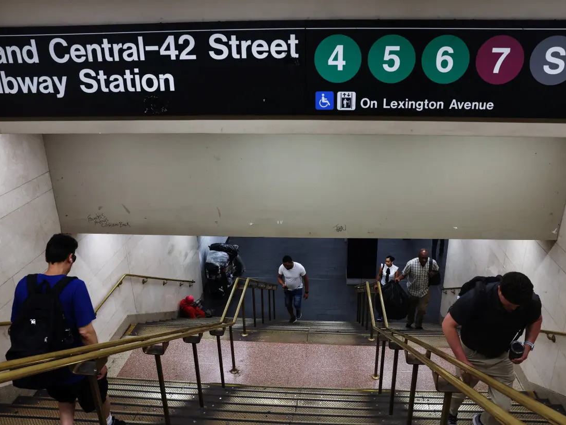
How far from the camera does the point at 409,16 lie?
2.74m

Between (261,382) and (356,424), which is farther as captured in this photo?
(261,382)

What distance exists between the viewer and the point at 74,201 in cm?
500

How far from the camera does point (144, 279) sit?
23.9ft

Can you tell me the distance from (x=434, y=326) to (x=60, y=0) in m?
7.20

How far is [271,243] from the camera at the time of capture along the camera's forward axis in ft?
39.6

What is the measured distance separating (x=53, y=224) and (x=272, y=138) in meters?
2.78

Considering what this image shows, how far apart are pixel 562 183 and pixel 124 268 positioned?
585 centimetres

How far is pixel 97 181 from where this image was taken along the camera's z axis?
4890 mm

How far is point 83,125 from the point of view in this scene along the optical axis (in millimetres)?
3143

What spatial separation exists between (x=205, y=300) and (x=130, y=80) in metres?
8.23

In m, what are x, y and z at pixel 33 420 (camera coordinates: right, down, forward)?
(-1.82, 1.52, 3.10)

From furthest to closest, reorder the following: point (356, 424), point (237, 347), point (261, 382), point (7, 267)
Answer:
point (237, 347) > point (261, 382) > point (7, 267) > point (356, 424)

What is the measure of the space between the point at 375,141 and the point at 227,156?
1.60 metres

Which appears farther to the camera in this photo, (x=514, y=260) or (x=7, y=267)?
(x=514, y=260)

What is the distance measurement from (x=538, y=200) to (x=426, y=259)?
2245mm

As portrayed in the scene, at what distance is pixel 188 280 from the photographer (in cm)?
955

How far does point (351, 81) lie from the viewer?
286 centimetres

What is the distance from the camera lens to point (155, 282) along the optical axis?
784 cm

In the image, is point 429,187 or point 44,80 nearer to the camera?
point 44,80

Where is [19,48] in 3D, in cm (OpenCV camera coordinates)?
(-181, -112, 292)

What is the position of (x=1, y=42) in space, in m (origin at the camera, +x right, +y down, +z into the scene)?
(-1.95, -1.17, 2.93)

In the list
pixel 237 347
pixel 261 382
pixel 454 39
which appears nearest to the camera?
pixel 454 39
